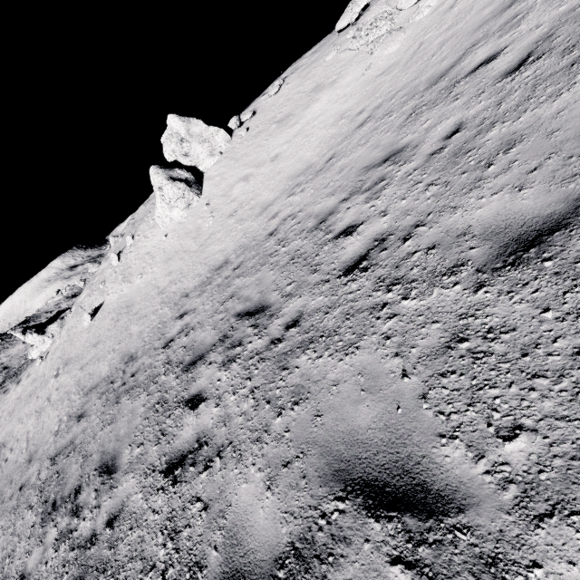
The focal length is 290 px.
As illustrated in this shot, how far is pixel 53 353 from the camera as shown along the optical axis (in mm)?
15398

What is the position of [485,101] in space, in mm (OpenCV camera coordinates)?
(3201, -3097, 4754)

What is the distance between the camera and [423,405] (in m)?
2.45

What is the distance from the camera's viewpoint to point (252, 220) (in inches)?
399

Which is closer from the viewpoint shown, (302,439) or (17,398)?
(302,439)

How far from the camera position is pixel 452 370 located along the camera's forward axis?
250 centimetres

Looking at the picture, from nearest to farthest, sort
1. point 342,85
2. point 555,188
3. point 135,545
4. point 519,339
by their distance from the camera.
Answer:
1. point 519,339
2. point 555,188
3. point 135,545
4. point 342,85

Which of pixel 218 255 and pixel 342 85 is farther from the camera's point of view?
pixel 342 85

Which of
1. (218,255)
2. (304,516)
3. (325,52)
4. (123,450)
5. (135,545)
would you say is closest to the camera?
(304,516)

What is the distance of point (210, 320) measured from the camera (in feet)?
23.2

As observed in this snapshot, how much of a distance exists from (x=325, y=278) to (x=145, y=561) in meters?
4.46

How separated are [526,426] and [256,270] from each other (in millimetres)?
5978

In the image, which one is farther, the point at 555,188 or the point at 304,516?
the point at 555,188

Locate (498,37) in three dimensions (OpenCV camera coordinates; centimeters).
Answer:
(410, -495, 569)

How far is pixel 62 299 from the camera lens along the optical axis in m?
43.1

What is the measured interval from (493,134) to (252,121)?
47.4 feet

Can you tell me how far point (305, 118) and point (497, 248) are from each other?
1134 centimetres

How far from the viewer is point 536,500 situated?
1680 millimetres

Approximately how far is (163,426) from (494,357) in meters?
5.37

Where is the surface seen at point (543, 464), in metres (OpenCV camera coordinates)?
(1.54, 1.06, 1.76)

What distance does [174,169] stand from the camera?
1484 cm

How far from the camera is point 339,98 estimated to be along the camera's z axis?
10.9m

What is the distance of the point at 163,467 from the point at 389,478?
3811mm
